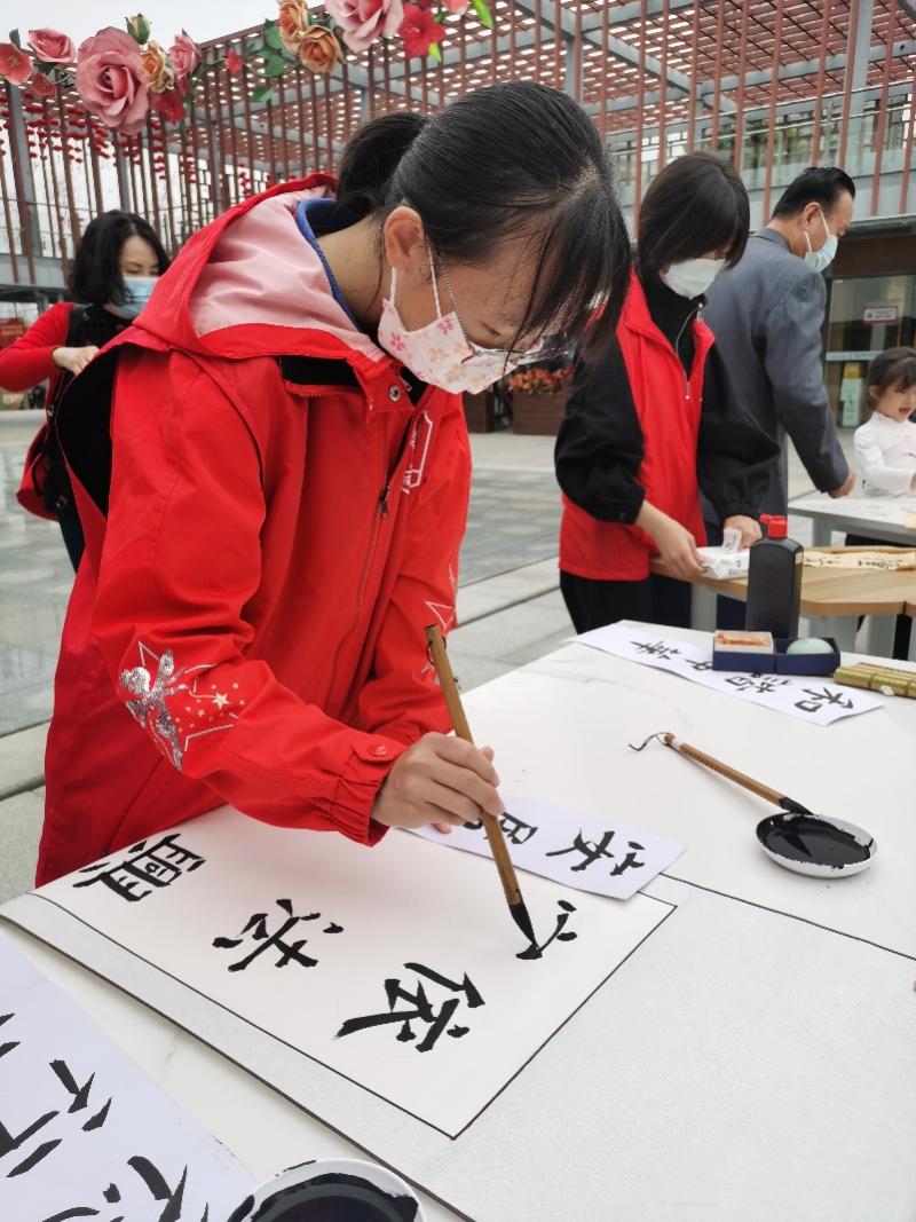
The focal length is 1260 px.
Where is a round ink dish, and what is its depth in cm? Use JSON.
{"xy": [816, 844], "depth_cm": 109.3}
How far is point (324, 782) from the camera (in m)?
0.971
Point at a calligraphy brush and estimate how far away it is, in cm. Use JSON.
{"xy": [486, 818], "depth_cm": 97.2}
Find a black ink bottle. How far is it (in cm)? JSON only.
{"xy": [774, 581], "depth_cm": 160.7}
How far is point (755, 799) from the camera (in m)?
1.191
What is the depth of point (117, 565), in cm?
98.8
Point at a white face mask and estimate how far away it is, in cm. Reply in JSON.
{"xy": [443, 348], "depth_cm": 113.0}
